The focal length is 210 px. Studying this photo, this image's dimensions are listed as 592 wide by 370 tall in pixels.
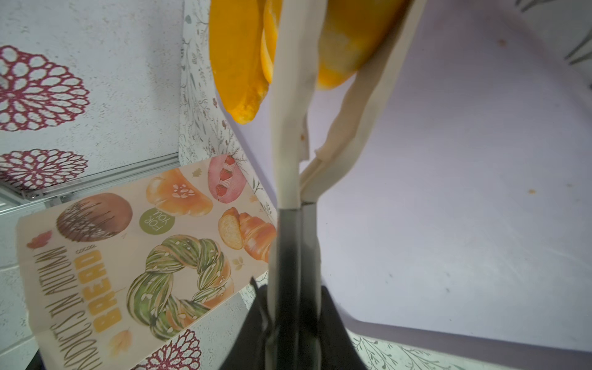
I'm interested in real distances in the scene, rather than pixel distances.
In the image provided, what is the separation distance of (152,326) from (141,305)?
0.025m

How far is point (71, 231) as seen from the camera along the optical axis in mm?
232

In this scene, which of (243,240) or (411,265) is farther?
(243,240)

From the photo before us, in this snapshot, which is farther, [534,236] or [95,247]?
[95,247]

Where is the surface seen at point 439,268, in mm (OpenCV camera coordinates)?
(111, 63, 157)

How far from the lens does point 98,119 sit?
1.690ft

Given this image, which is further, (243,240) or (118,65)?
(118,65)

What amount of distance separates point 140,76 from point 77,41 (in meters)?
0.116

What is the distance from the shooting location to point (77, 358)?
19.1 cm

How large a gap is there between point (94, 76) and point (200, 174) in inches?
12.70

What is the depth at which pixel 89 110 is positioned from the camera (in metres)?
0.480

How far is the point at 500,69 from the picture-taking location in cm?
10.2

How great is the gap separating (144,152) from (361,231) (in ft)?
2.636

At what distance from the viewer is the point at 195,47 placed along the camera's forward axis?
0.361m

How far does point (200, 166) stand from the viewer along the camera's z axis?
1.171ft

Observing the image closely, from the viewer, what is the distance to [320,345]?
0.069 meters

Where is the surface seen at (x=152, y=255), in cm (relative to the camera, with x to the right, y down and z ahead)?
(-17.3, 8.6, 25.2)
